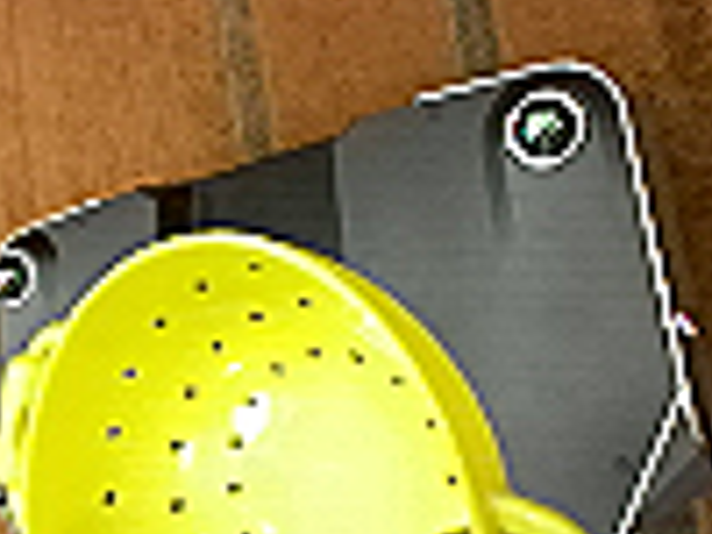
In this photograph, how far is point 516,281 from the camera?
0.435 meters

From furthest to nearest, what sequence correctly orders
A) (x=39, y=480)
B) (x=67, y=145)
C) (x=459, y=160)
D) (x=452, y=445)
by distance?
1. (x=67, y=145)
2. (x=459, y=160)
3. (x=39, y=480)
4. (x=452, y=445)

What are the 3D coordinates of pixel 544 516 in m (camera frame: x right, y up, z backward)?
(0.038, -0.050, -0.124)

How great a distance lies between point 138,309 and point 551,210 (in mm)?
326

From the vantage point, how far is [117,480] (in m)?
0.173

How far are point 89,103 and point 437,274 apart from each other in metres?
0.782

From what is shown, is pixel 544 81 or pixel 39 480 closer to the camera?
pixel 39 480

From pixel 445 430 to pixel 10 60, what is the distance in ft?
3.953

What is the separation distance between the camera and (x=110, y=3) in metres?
1.020

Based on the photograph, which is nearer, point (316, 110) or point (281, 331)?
point (281, 331)

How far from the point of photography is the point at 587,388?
1.325 ft

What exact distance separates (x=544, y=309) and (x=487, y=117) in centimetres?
14.6

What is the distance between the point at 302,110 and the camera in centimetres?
85.2

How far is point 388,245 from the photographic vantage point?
484 millimetres

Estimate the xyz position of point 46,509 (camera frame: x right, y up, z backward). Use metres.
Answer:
(-0.075, -0.060, -0.167)

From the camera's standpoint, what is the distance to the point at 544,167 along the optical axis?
43.1 cm

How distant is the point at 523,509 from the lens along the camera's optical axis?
0.129 m

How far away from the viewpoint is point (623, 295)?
40.1 centimetres

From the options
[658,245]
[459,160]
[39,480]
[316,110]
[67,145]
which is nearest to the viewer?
[39,480]

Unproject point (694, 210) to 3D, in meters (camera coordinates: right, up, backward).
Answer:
(0.348, 0.059, -0.629)

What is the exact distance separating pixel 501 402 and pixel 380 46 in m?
0.528

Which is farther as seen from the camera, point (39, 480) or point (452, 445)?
point (39, 480)

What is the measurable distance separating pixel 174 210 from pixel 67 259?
0.383ft
